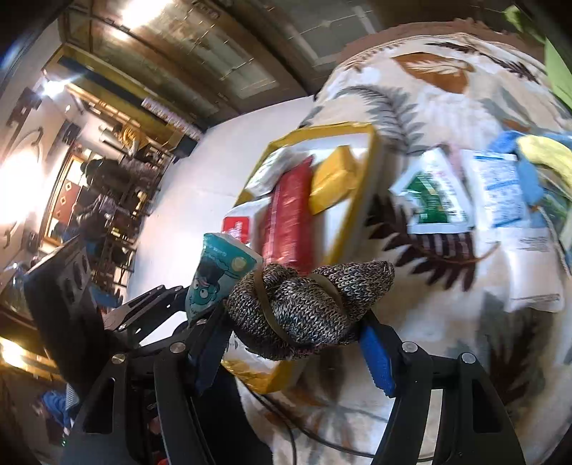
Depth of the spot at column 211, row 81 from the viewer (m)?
1.322
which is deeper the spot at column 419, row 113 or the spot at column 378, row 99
spot at column 378, row 99
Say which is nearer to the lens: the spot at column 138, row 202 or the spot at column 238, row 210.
spot at column 238, row 210
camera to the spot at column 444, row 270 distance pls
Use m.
0.157
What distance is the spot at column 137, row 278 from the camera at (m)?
2.083
